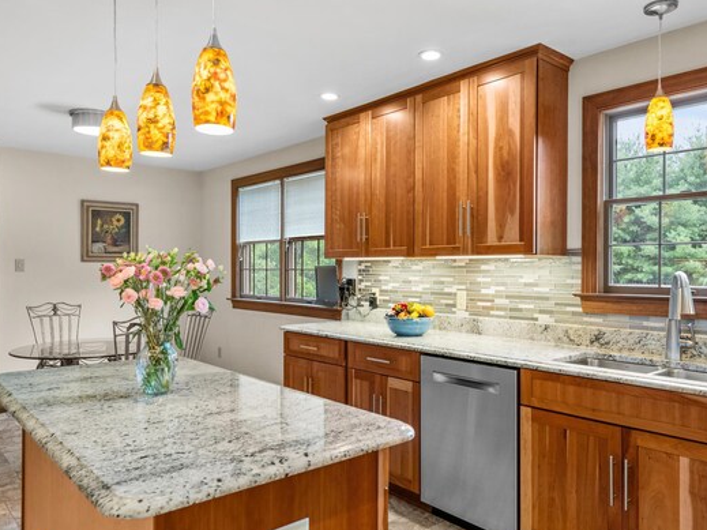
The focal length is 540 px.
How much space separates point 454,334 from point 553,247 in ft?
2.98

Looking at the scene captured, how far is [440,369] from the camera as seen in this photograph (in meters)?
2.81

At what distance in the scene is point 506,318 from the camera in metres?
3.28

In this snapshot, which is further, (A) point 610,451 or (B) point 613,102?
(B) point 613,102

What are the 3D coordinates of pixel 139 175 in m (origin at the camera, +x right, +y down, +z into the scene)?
(-2.47, -1.04, 6.45)

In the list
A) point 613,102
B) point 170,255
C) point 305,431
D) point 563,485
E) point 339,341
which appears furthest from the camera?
point 339,341

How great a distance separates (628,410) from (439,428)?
1.02 m

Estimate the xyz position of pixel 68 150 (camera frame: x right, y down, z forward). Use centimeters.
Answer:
(-289, -116, 571)

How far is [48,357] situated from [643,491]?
366 centimetres

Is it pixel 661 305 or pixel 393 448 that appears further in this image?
pixel 393 448

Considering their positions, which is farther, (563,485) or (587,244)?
(587,244)

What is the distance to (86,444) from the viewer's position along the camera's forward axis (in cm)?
134

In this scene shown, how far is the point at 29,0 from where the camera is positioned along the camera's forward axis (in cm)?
253

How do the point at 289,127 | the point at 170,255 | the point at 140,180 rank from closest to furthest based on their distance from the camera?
1. the point at 170,255
2. the point at 289,127
3. the point at 140,180

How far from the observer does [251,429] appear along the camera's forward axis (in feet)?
4.73

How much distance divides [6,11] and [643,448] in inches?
134

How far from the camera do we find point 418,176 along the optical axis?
11.2 ft

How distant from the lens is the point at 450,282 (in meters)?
3.67

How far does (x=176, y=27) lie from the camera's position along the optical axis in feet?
9.02

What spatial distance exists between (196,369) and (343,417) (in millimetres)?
1004

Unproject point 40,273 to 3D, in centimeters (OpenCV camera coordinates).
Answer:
(-325, 9, 583)

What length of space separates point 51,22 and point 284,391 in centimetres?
220

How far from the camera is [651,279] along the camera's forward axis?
2.69m
